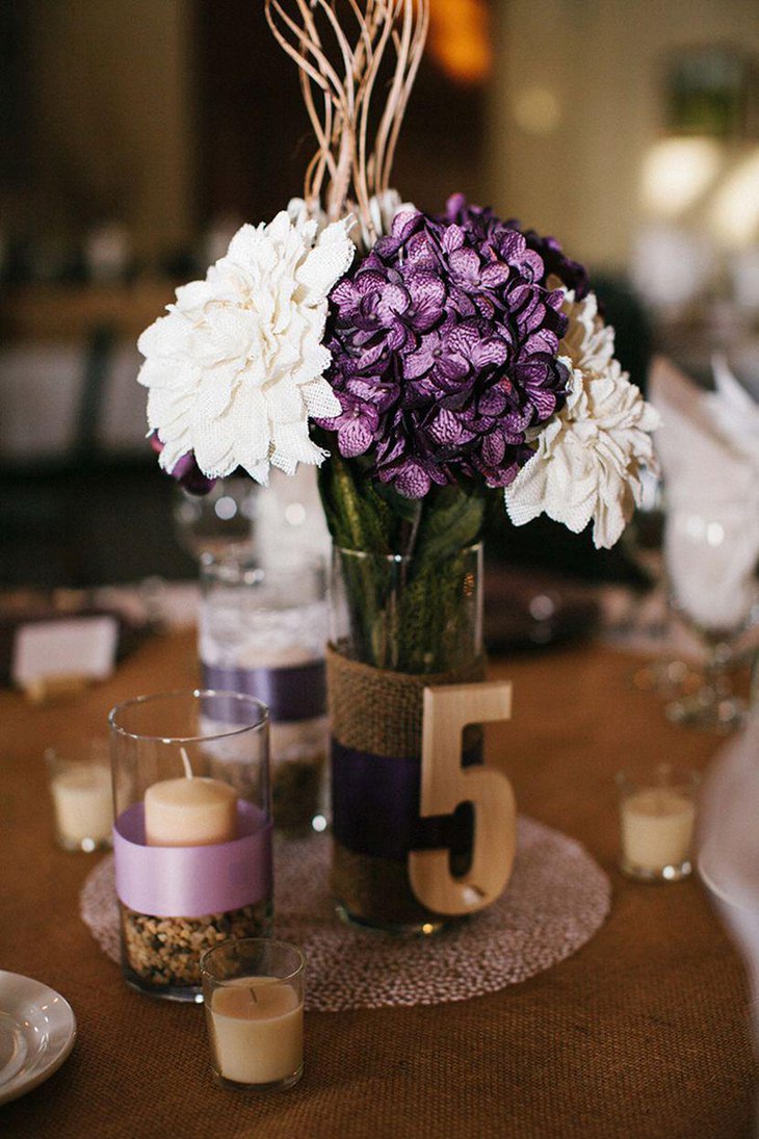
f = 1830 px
Tell me how far it is between the purple flower arrangement at (446, 351) and the glass pillar candle holder at (189, 831). In mm, please. -> 334 mm
what depth is the purple flower arrangement at
In mm, please. -> 1064 mm
How far are the beaded round placemat at (426, 962) and the small glass candle cup at (254, 1013) from each other (mm)? -> 174 mm
